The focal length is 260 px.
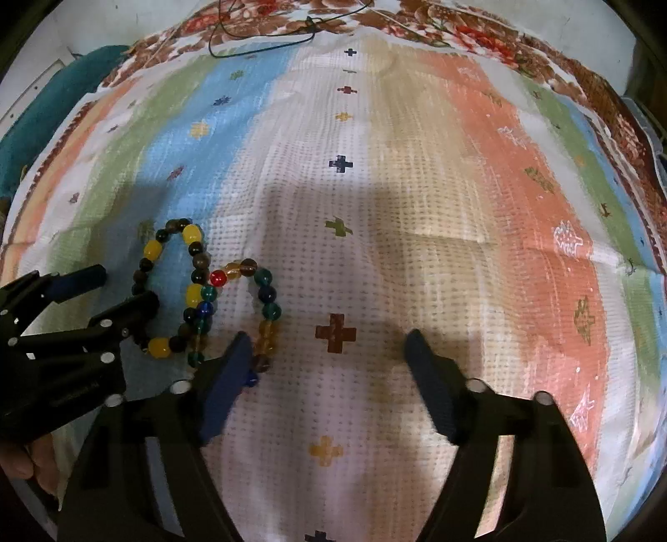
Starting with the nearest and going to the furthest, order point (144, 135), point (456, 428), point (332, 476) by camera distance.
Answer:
point (456, 428) < point (332, 476) < point (144, 135)

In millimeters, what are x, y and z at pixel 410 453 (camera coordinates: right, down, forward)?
(38, 87, 97)

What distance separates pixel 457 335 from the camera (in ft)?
0.39

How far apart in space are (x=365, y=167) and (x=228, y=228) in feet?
0.32

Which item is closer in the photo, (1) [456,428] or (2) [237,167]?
(1) [456,428]

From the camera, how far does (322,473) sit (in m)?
0.10

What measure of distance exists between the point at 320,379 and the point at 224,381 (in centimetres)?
4.9

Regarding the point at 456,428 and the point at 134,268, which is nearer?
the point at 456,428

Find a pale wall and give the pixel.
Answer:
[541,17]

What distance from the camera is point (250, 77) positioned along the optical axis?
0.23 meters

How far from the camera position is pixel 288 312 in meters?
0.13

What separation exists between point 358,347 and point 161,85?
0.46 meters

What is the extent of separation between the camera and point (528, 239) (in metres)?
0.14

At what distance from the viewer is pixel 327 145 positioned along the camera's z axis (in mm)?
173

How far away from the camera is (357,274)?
133mm

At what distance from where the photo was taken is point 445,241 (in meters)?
0.14

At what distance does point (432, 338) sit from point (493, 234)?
3.29 inches

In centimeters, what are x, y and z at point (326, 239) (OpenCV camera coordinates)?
(-0.3, -1.8, 14.1)
